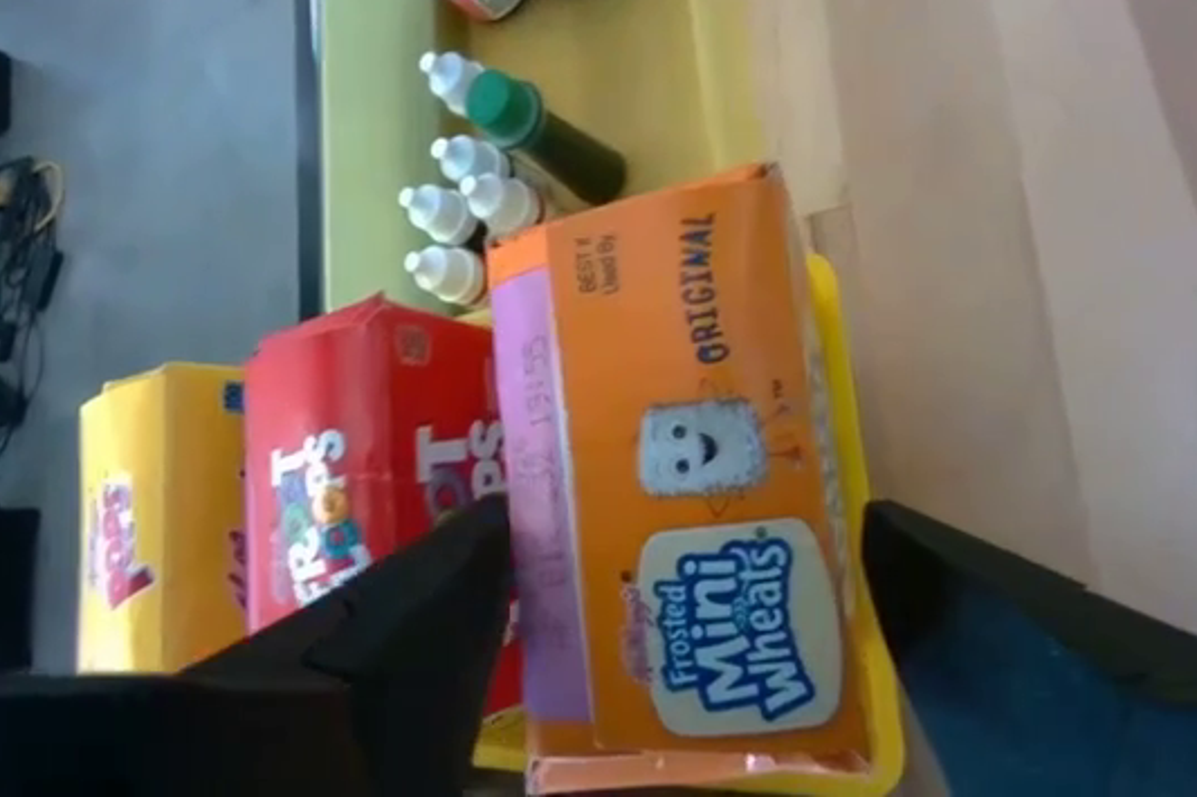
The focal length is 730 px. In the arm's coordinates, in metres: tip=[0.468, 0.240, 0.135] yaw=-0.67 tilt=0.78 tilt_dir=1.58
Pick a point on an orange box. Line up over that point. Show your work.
Orange box: at (674, 474)
Where the gripper would land: (691, 526)
Gap right in the picture ≈ 0.013 m (measured parallel to the ground, though from here the point appears left of the landing spot)
Gap up in the picture ≈ 0.004 m
Picture right, in the arm's axes = (cos(yaw), sin(yaw)) = (cos(-0.67), sin(-0.67)) = (0.784, -0.621)
Picture up, in the arm's axes = (-sin(yaw), cos(yaw)) = (0.621, 0.784)
Move = gap right * picture right + gap up * picture up = 0.013 * (0.784, -0.621) + 0.004 * (0.621, 0.784) = (0.013, -0.005) m
New position = tip + move = (0.468, 0.240) + (0.013, -0.005) = (0.481, 0.235) m
Distance to move = sqrt(0.013^2 + (-0.005)^2) = 0.014 m
Lined up already (within 0.02 m)? 0.014 < 0.02, so yes
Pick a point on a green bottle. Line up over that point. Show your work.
Green bottle: at (510, 115)
Where the gripper would land: (691, 526)
Gap right in the picture ≈ -0.069 m
Gap up in the picture ≈ 0.114 m
Picture right, in the arm's axes = (cos(yaw), sin(yaw)) = (cos(-0.67), sin(-0.67)) = (0.784, -0.621)
Picture up, in the arm's axes = (-sin(yaw), cos(yaw)) = (0.621, 0.784)
Move = gap right * picture right + gap up * picture up = -0.069 * (0.784, -0.621) + 0.114 * (0.621, 0.784) = (0.017, 0.132) m
New position = tip + move = (0.468, 0.240) + (0.017, 0.132) = (0.485, 0.372) m
Distance to move = sqrt(0.017^2 + 0.132^2) = 0.133 m
Lined up already (within 0.02 m)? 0.133 >= 0.02, so no
